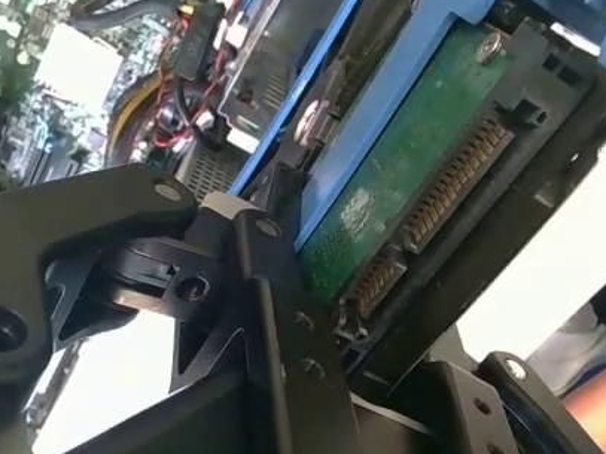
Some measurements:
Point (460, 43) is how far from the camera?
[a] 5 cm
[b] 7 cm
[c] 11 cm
c
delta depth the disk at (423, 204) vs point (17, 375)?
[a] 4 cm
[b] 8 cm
a
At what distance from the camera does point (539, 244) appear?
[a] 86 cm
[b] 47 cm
b
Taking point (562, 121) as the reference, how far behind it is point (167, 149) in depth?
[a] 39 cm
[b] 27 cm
b
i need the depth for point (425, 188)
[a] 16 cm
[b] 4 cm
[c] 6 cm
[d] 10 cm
d
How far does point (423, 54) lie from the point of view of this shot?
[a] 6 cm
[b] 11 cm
b
